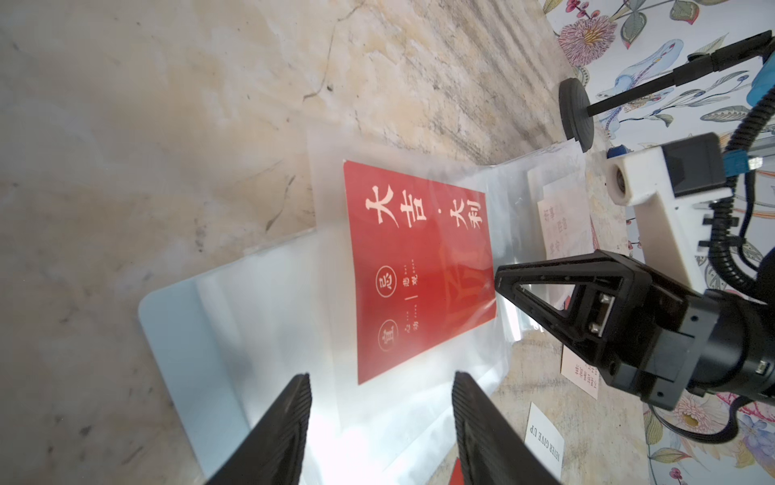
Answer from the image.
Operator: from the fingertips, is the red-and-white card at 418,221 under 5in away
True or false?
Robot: true
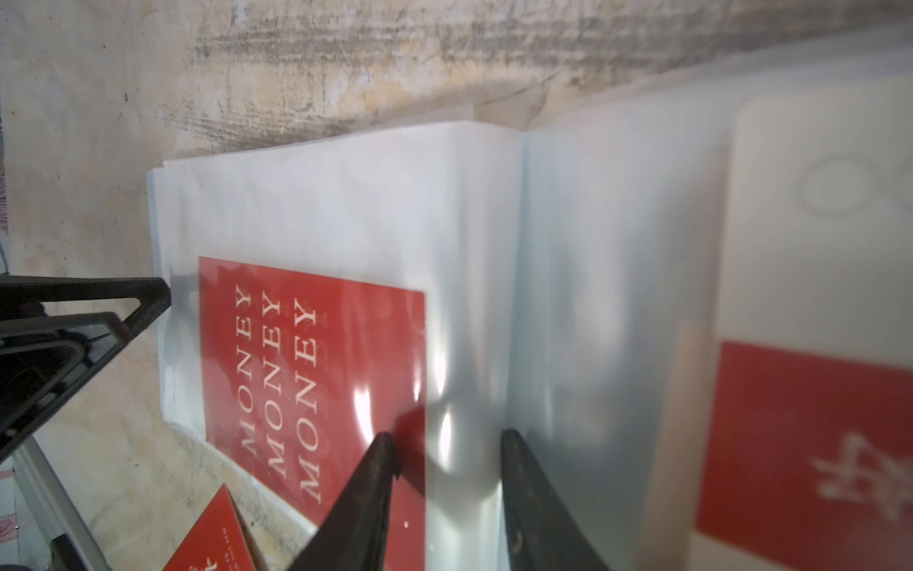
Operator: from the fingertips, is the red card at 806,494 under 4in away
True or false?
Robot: true
